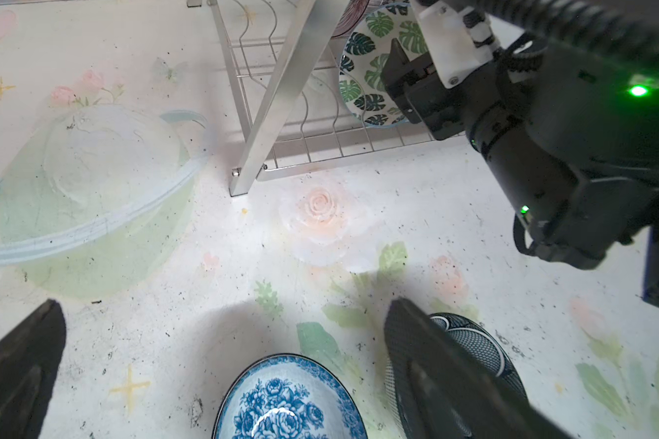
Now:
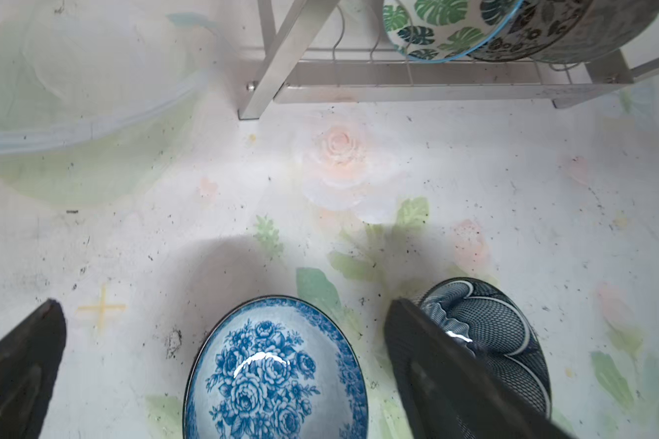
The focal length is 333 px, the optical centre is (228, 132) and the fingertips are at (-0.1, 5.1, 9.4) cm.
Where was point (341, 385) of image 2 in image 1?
[346, 430]
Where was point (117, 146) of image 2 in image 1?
[129, 236]
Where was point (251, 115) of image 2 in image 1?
[240, 191]
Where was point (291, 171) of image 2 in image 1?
[281, 236]
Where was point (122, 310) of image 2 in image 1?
[147, 386]
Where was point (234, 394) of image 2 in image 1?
out of view
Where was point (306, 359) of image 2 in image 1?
[314, 410]
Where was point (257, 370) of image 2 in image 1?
[272, 427]
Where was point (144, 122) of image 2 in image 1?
[150, 212]
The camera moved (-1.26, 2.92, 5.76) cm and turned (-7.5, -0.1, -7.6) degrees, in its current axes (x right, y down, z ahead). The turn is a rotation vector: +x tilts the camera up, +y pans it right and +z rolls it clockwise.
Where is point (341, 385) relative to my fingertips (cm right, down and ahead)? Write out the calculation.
Match in image 1: (346, 430)
Lens distortion: small, but non-square pixels can throw off triangulation
Depth by eye ≈ 22.9 cm
Right of the camera ≈ 7.9 cm
Down from the camera ≈ 16.4 cm
From the fingertips = (right, down, depth) - fingertips = (7.9, 16.4, 22.9) - (-0.1, 5.1, 9.4) = (8.0, 11.3, 13.5) cm
If I closed now, would that point be between the fingertips? no
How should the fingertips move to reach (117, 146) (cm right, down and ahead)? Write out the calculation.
Match in image 1: (129, 236)
Lens distortion: small, but non-square pixels can throw off triangulation
Depth by eye ≈ 28.8 cm
Right of the camera = (x - centre x) · depth / focal length = (117 - 228) · 28.8 / 333 = -9.6 cm
Down from the camera = (y - centre y) · depth / focal length = (146 - 132) · 28.8 / 333 = 1.2 cm
From the fingertips = (right, down, depth) - fingertips = (-9.6, 1.2, 28.8) - (-0.1, 5.1, 9.4) = (-9.5, -3.9, 19.4) cm
If I closed now, would that point be between the fingertips? no
